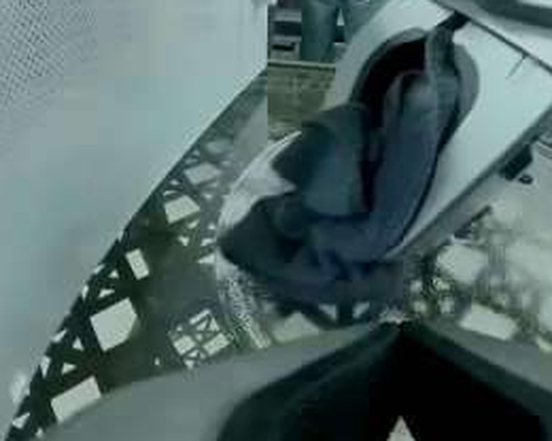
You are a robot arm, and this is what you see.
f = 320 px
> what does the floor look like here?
dark and white geometric pattern
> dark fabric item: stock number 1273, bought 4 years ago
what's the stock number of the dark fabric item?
1273
> how far away is the spot at (230, 132) from the cloth at (342, 193)
(in inches) No need to be exact.
8 in.
> Please compute the straight-line distance between the spot at (404, 136) and the spot at (442, 193). (in inches) No need to be exact.
1 in.
> Checking: how far is the spot at (230, 132) from my camera right now? (in inches) No need to be exact.
12 in.
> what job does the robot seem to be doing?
moving laundry at a washing machine
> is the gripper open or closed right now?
closed, or nearly so
> What's the distance to the cloth at (342, 193) from the camera position? (in inches) No need to be exact.
5 in.
